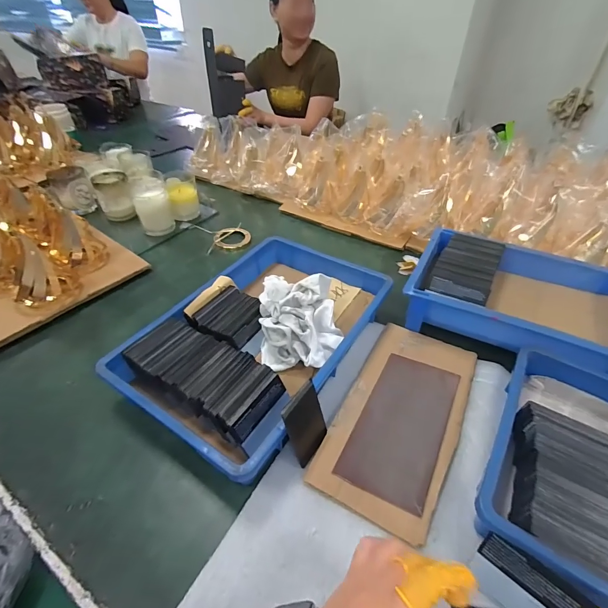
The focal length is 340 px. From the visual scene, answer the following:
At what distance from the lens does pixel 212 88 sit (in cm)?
116.0

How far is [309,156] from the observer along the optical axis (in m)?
0.85

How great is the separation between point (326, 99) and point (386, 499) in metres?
1.44

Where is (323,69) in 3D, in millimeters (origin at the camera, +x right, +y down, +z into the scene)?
(76, -891, 1302)

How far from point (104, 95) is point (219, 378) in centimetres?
129.2

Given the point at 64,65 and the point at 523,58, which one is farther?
the point at 523,58

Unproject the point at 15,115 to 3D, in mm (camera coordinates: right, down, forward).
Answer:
(-805, -525, 956)

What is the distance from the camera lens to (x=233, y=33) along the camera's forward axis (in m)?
2.02

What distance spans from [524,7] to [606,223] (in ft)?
4.55

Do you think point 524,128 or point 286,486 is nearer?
point 286,486

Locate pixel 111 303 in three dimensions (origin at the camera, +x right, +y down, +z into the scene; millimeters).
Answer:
(-323, -1, 576)

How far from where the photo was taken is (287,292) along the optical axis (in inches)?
18.61

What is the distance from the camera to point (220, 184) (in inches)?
36.57

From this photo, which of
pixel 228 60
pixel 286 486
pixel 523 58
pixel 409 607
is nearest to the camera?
pixel 409 607

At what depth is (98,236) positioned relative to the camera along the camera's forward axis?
0.68 metres

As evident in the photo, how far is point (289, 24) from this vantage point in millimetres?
1214

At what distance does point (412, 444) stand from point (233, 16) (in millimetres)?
2441

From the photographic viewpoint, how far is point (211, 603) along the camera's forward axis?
0.979ft

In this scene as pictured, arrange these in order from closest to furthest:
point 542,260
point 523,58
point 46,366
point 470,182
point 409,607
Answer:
point 409,607 → point 46,366 → point 542,260 → point 470,182 → point 523,58

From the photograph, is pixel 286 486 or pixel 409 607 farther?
pixel 286 486

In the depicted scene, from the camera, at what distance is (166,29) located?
2097 millimetres

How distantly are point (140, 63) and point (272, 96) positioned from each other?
84.5 cm

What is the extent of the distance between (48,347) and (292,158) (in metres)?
0.62
